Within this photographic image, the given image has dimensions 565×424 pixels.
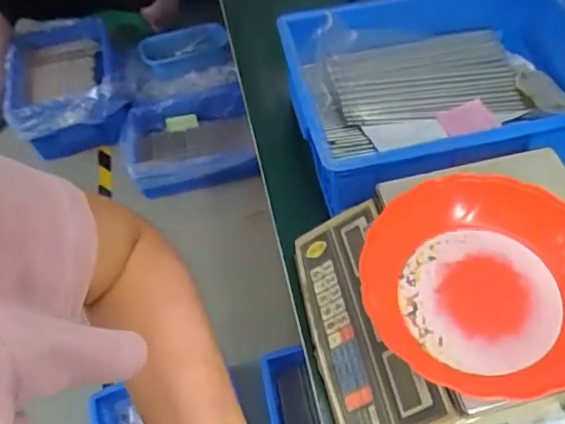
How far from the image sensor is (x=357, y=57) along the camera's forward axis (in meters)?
0.76

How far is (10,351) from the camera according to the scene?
0.20 m

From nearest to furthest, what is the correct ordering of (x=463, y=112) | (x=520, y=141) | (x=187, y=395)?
(x=187, y=395) < (x=520, y=141) < (x=463, y=112)

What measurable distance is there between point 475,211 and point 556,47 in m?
0.40

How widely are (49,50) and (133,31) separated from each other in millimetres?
234

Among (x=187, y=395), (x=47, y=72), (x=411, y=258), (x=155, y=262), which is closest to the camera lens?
(x=187, y=395)

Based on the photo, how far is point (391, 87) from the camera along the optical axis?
2.403 feet

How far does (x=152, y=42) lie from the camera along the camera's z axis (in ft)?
5.46

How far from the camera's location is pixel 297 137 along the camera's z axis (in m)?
1.01

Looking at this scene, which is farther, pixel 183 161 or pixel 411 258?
pixel 183 161

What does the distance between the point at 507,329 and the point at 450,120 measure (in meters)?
0.35

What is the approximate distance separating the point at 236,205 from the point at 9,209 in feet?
4.39

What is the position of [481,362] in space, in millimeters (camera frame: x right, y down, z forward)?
(167, 126, 440)

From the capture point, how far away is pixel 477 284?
477mm

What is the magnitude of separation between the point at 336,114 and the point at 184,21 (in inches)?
40.05

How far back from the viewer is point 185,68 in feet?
5.11

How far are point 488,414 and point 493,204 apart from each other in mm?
189

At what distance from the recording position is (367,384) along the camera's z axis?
497 millimetres

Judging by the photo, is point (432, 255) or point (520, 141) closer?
point (432, 255)

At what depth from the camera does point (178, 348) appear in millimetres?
323

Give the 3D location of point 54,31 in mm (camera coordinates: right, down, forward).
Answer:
(-595, -478, 1569)

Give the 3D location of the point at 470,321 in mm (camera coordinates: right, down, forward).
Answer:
(164, 96, 460)

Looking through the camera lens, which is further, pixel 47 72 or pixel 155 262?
pixel 47 72
